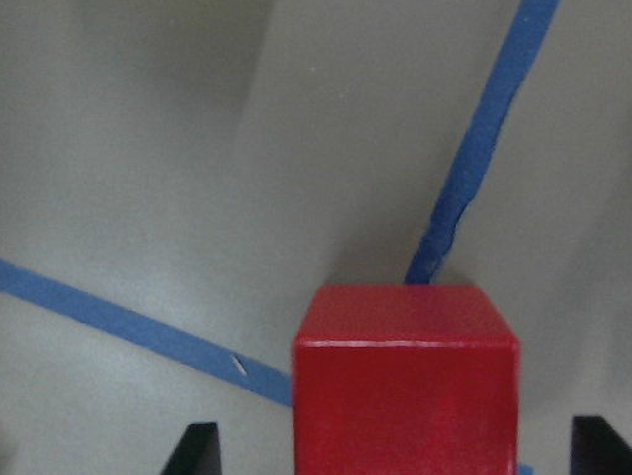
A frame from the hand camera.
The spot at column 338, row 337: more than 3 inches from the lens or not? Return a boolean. true
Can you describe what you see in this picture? A red block sits on a pale grey surface marked with blue lines, with dark gripper tips at the bottom edge.
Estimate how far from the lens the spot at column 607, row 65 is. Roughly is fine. 6 inches
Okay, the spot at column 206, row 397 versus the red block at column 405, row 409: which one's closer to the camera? the red block at column 405, row 409
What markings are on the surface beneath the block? Blue straight lines
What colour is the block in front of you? Red
